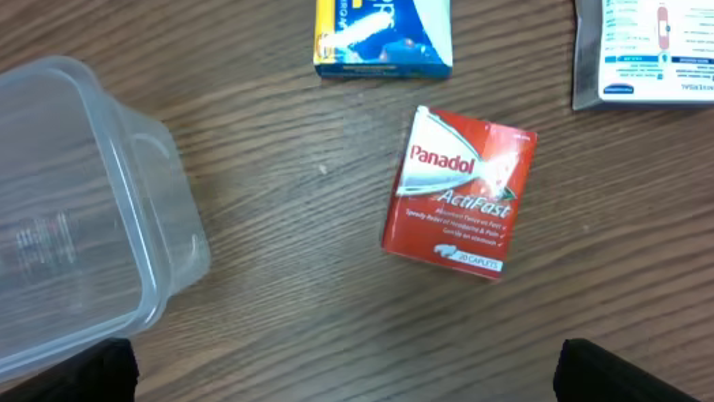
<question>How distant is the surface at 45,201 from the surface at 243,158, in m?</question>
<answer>Approximately 0.142m.</answer>
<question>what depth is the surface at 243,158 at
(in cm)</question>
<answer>I'd say 29.0cm.</answer>
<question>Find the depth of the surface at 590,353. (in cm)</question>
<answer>Looks like 8.4cm.</answer>
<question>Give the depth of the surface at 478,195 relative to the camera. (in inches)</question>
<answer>It's roughly 10.0in from the lens.</answer>
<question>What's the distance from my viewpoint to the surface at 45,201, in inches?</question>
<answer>Roughly 11.6in from the viewpoint.</answer>
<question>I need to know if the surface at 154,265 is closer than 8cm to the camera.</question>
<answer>No</answer>
